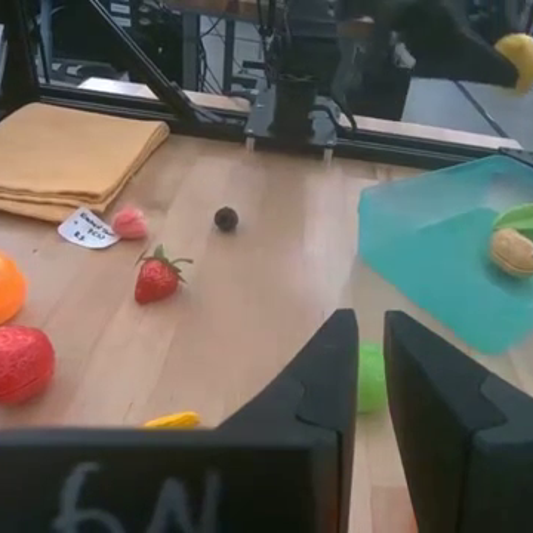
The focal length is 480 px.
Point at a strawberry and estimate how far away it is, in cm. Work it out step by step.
Pixel: (157, 279)
Endpoints: (140, 269), (178, 284)
Apparent span = √((178 - 140)² + (284 - 269)²) = 41 px
True span ≈ 3.2 cm
Distance = focal length × true span / apparent span = 480 × 3.2 / 41 = 37.5 cm
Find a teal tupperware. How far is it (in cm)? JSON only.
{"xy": [431, 212], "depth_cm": 54.8}
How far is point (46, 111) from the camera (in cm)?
60.6
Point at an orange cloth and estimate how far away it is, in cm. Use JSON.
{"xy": [55, 160], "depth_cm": 51.3}
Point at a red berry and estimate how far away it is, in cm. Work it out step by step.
Pixel: (14, 356)
Endpoints: (14, 326), (14, 403)
Apparent span = 403 - 326 = 77 px
True span ≈ 4.5 cm
Distance = focal length × true span / apparent span = 480 × 4.5 / 77 = 28.1 cm
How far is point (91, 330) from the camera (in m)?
0.354
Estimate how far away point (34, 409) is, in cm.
29.3
